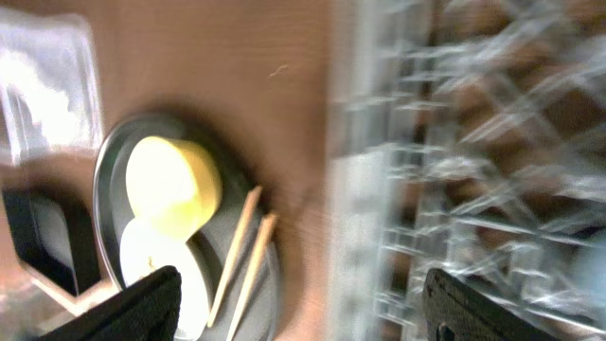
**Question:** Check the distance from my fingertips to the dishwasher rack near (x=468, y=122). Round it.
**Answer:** Something like 7 in.

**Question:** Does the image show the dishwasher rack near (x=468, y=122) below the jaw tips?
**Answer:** No.

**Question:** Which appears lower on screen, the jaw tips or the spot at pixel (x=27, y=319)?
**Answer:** In the picture, the spot at pixel (x=27, y=319) appears lower than the jaw tips.

